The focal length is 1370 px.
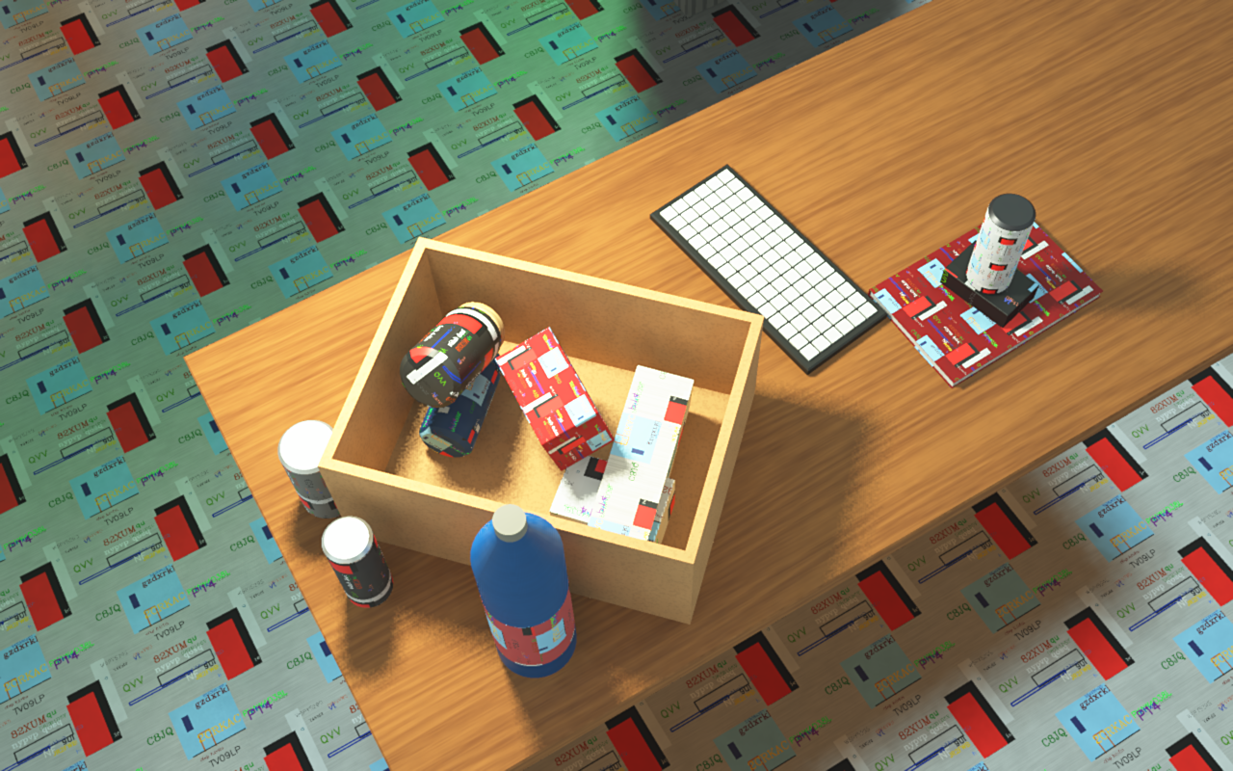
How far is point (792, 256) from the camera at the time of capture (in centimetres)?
171.1

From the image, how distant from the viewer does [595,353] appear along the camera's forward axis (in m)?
1.638

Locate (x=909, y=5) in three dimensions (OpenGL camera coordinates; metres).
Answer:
(0.629, 0.815, -2.940)

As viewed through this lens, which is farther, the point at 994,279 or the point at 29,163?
the point at 29,163

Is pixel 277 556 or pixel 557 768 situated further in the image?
pixel 277 556

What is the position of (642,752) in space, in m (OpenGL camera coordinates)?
(0.042, -0.576, -2.153)

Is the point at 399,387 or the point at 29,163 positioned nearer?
the point at 399,387

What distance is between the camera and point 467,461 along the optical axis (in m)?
1.596

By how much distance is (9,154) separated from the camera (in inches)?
110.18

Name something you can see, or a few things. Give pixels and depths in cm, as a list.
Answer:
- bottle (525, 591): 126.2 cm
- box (554, 399): 146.3 cm

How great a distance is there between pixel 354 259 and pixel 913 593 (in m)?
1.215

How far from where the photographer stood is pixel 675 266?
1729 millimetres

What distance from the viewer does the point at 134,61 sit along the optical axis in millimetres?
2919

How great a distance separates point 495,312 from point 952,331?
55.1 cm

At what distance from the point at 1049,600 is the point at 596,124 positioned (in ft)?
4.205

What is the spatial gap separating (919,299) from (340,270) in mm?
1317

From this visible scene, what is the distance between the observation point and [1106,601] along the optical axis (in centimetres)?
225.7

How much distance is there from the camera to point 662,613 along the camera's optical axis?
1487mm
